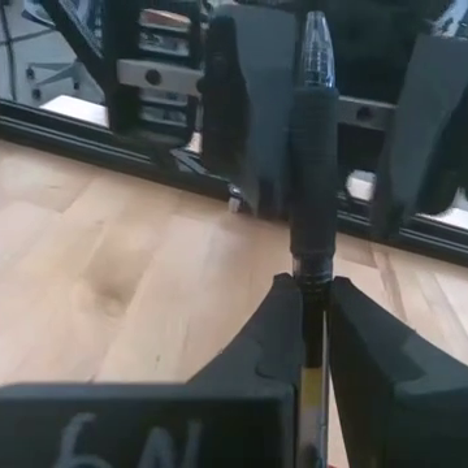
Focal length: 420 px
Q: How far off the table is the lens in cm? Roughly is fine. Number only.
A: 24
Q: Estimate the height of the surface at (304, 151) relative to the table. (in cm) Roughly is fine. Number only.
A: 21
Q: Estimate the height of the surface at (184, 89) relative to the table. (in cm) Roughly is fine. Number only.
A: 20
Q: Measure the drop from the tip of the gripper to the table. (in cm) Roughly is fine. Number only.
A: 18
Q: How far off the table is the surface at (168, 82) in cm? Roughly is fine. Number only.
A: 20
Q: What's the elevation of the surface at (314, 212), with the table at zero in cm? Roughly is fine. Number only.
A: 20
